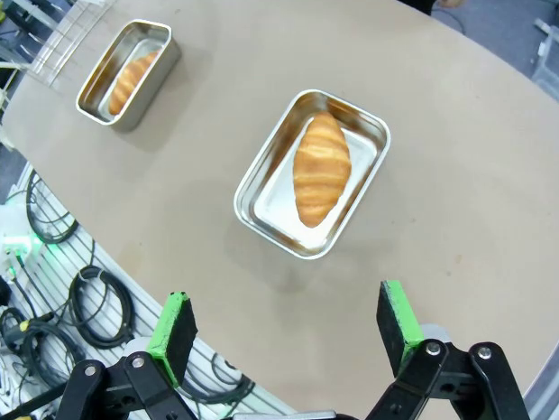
Which is the far one, point 509,406 or point 209,98? Return JSON.
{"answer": "point 209,98"}
From the camera's point of view, is point 128,235 more than 1000 mm away? Return JSON.
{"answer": false}
i need the depth for point 233,73
Report lengths in mm. Return JSON.
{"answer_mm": 467}
How do point 210,39 and point 526,331 compare, which is closer to the camera? Return JSON.
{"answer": "point 526,331"}
Estimate the camera's range to point 307,284. Report lengths in mm. Return JSON.
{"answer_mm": 408}
Give the 3D distance separating point 526,331 and point 307,284. Report lengths in mm. Return JSON.
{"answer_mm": 325}
Give an estimate of the distance between point 509,406 and point 233,73. Report lengths in mm. Return JSON.
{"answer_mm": 500}
